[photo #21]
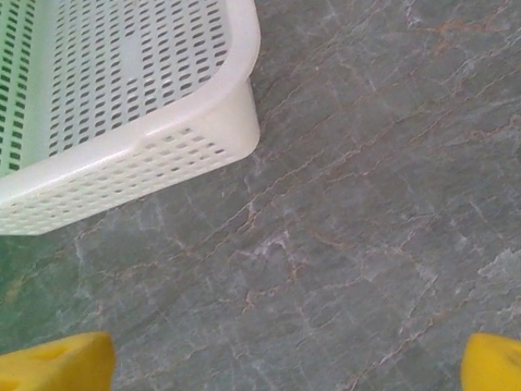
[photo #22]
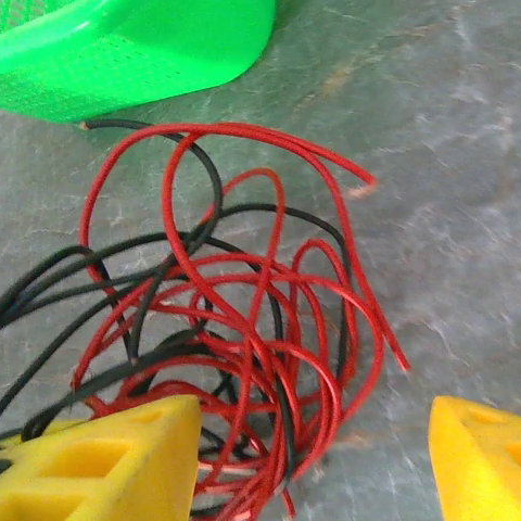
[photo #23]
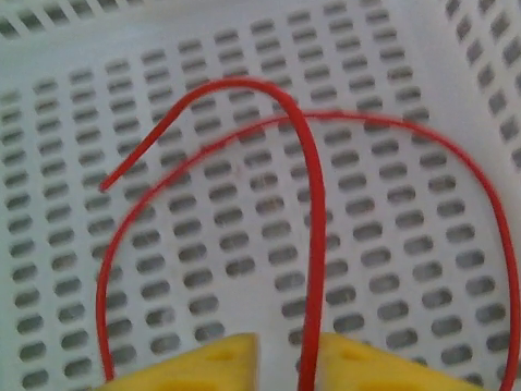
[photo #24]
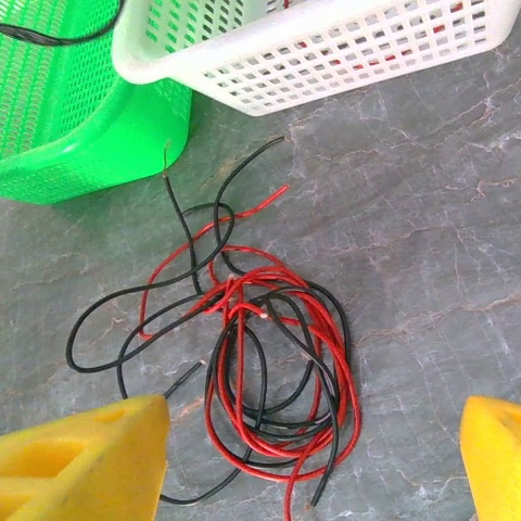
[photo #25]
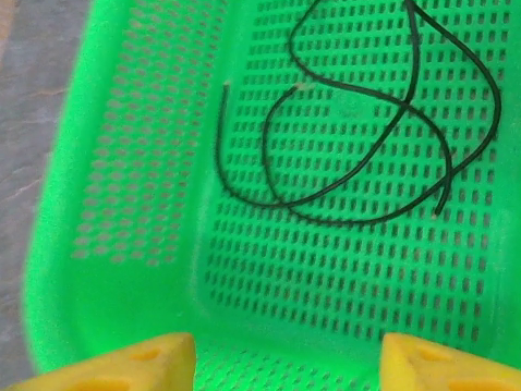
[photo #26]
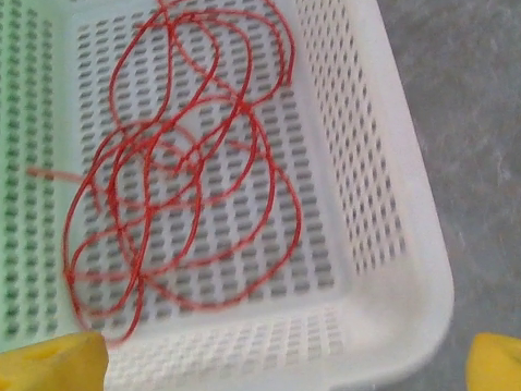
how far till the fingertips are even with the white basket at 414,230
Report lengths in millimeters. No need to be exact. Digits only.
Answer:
95
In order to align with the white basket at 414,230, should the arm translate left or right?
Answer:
right
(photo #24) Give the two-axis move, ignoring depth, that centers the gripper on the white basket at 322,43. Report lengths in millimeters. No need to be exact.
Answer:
3 to the right, 76 up
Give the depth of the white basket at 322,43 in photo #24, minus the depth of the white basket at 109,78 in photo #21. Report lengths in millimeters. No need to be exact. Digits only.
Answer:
-124
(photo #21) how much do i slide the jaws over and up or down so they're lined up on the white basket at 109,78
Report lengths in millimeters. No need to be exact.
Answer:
151 to the left, 3 up
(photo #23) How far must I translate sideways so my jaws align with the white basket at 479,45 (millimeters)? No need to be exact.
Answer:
68 to the right
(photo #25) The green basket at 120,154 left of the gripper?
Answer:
Yes
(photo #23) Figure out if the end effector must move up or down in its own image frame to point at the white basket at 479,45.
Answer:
up
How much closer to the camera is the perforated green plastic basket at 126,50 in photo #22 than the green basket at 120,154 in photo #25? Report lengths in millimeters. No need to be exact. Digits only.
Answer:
60
